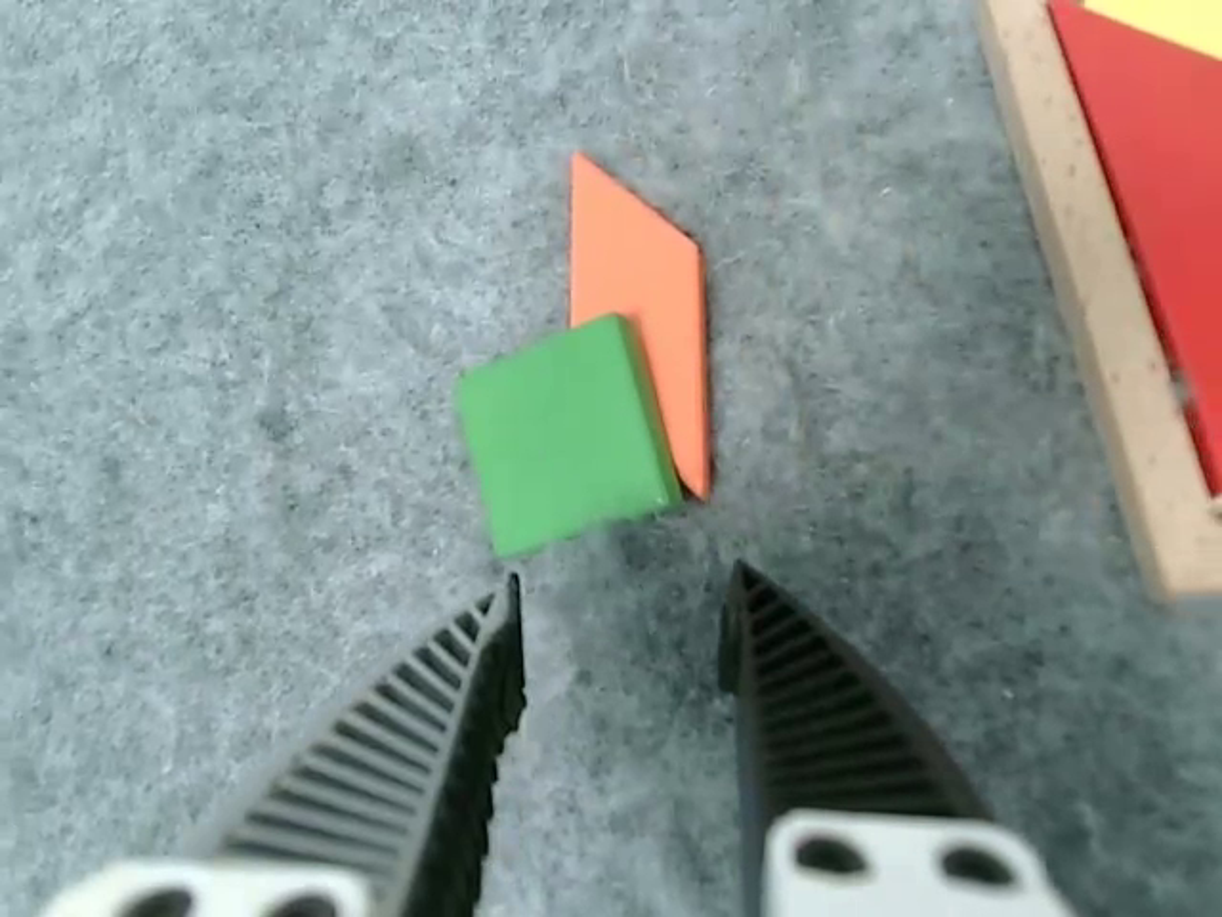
Operator: Where the red triangle located at (1148,90) currently is, that's where the orange parallelogram located at (634,266) should go; what's the move in the camera's left/right, up/down and forward/back directions? Measure in m. Positive means right and up and forward. Answer in JSON.
Robot: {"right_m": 0.087, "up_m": 0.026, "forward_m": -0.015}
Operator: Which way, left or right, should the red triangle be dragged across the image to reach the green square? Answer in JSON.
Robot: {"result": "left"}
Operator: I need the image direction: is the red triangle up or down from the green square in this shot? Answer in JSON.
Robot: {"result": "up"}
Operator: Does the green square have a width above 0.08 m? Answer in JSON.
Robot: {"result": false}
